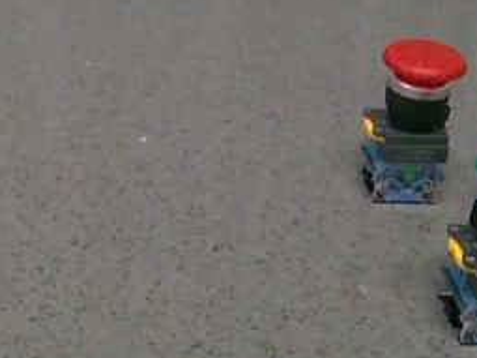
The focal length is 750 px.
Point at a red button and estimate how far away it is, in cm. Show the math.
Position in the image: (421, 62)
Edges: (382, 54), (466, 71)
Span in the image = √((466 - 382)² + (71 - 54)²) = 86 px
Physical span ≈ 3.8 cm
Distance = focal length · physical span / span in the image = 750 · 3.8 / 86 = 33.1 cm
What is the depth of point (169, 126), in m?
0.442
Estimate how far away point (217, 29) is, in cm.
57.5
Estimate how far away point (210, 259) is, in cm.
33.7
